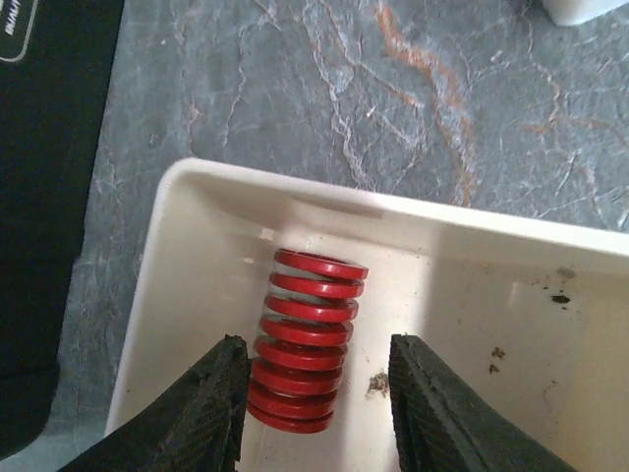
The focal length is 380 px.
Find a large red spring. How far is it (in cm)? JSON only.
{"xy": [307, 339], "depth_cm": 11.0}
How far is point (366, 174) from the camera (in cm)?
14.0
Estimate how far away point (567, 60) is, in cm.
11.9
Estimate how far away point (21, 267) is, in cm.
16.6
